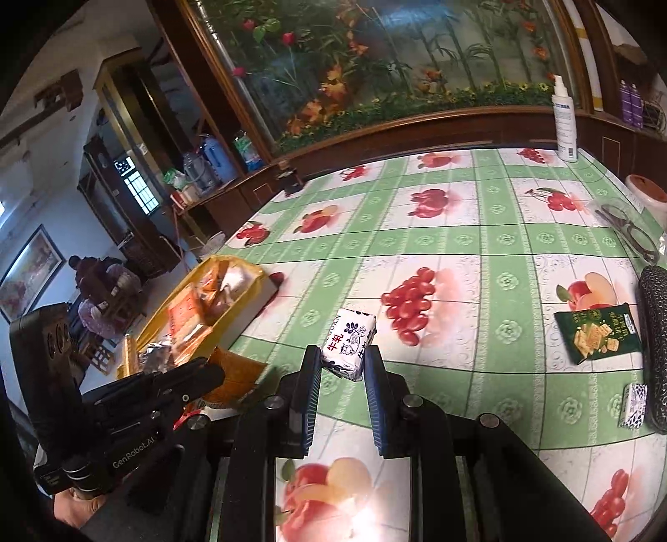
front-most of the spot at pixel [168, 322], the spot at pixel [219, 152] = spot at pixel [168, 322]
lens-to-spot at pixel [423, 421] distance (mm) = 69
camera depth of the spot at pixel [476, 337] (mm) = 188
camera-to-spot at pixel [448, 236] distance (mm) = 288
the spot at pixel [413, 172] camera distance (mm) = 460
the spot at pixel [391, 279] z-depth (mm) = 273
